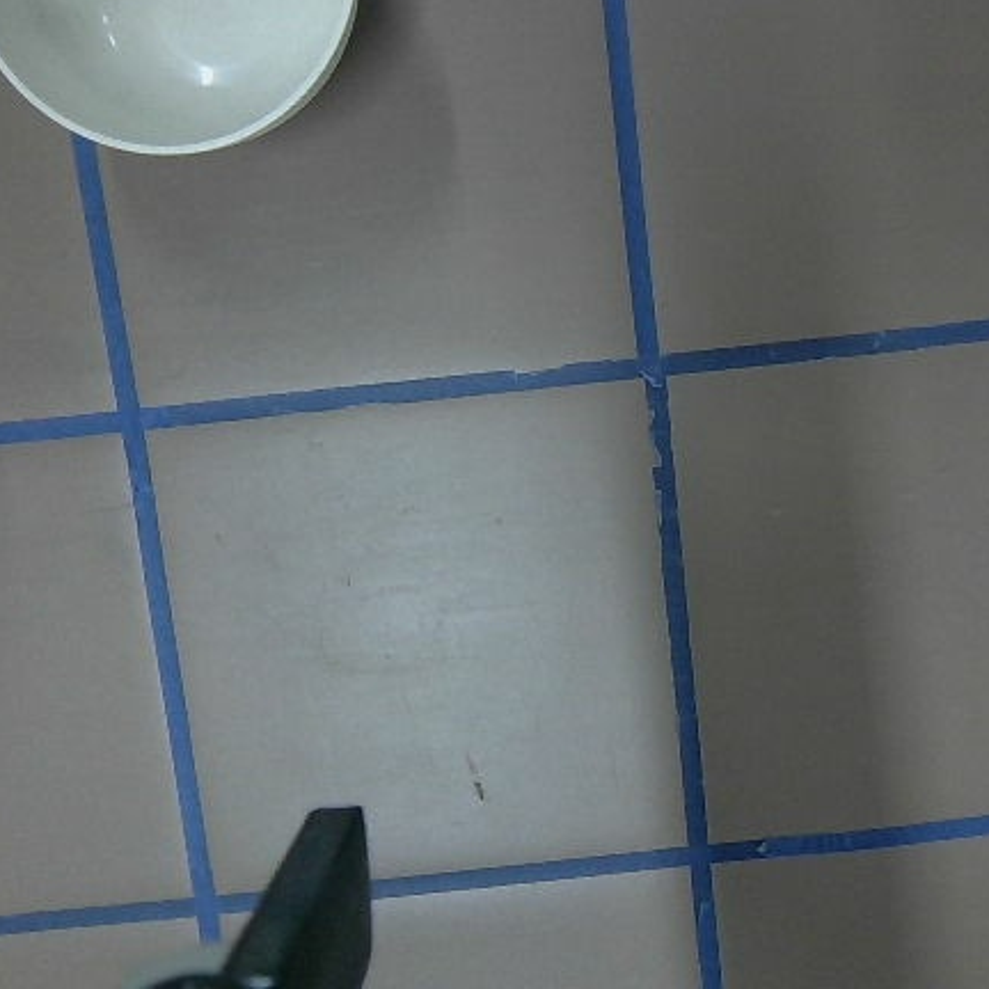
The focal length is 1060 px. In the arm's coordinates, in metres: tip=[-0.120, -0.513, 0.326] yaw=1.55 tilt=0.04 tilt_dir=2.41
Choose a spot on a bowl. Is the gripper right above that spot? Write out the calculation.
Bowl: pixel (168, 21)
Going straight down, the gripper lands at: (619, 505)
Error right in the picture ~ -0.194 m
Error up in the picture ~ 0.218 m
Picture right, in the arm's axes = (cos(yaw), sin(yaw)) = (cos(1.55), sin(1.55)) = (0.021, 1.000)
Picture up, in the arm's axes = (-sin(yaw), cos(yaw)) = (-1.000, 0.021)
Move = error right * picture right + error up * picture up = -0.194 * (0.021, 1.000) + 0.218 * (-1.000, 0.021) = (-0.222, -0.189) m
Target = tip + move = (-0.120, -0.513) + (-0.222, -0.189) = (-0.342, -0.702) m
Distance to move = sqrt((-0.222)**2 + (-0.189)**2) = 0.292 m
Lined up (within 0.02 m)? 0.292 >= 0.02, so no
